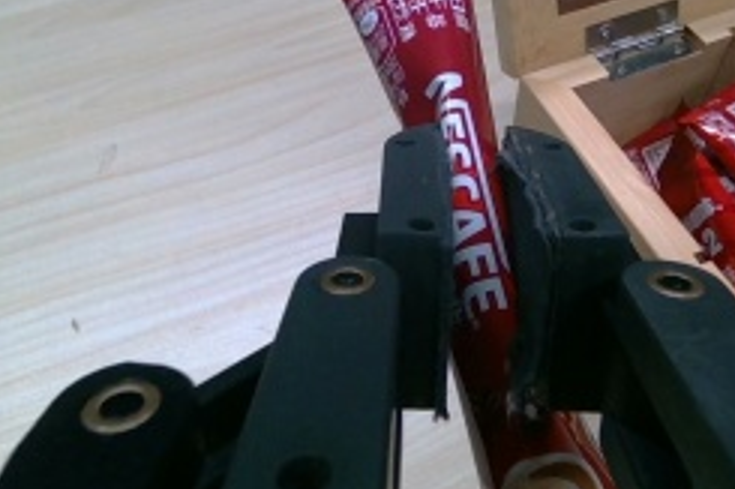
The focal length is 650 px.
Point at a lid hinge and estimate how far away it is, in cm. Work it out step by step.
Pixel: (634, 40)
Edge pixels: (630, 15), (647, 67)
Size in the image = √((647 − 630)² + (67 − 15)²) = 55 px
True size ≈ 1.9 cm
Depth = focal length × true size ÷ size in the image = 650 × 1.9 ÷ 55 = 22.5 cm
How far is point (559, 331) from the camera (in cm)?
7.9
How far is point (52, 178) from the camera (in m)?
0.287
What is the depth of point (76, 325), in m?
0.241
